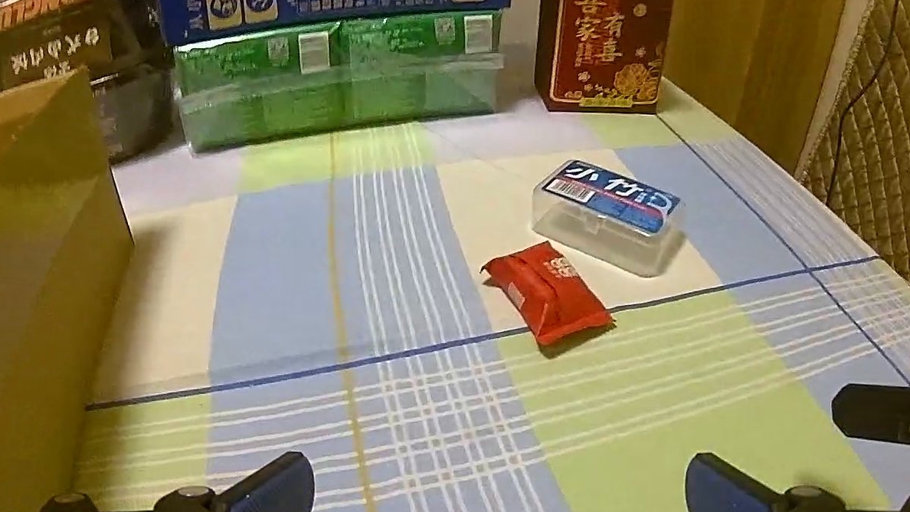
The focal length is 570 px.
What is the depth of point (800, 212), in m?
0.40
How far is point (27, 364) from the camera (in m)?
0.18
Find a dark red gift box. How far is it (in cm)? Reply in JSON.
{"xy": [610, 23], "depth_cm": 42.6}
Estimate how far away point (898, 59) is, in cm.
62.6
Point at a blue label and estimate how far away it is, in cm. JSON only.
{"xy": [609, 214], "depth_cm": 32.0}
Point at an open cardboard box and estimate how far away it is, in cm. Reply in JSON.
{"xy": [14, 260], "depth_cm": 17.2}
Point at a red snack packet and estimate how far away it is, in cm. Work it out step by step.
Position in the image: (548, 289)
Endpoints: (522, 317), (577, 271)
Size in the image = √((577 - 522)² + (317 - 271)²) = 72 px
Real size ≈ 3.8 cm
Depth = focal length · real size / size in the image = 570 · 3.8 / 72 = 30.1 cm
